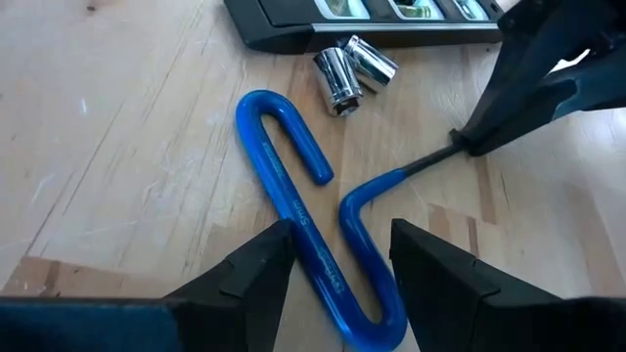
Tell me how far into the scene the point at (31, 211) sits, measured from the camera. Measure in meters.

0.086m.

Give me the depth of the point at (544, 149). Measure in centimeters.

20.4cm.

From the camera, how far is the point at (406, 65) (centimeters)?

18.3cm.

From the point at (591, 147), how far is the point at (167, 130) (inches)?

11.1in.

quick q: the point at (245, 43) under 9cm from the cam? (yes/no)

No.

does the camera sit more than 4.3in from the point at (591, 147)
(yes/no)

Yes.

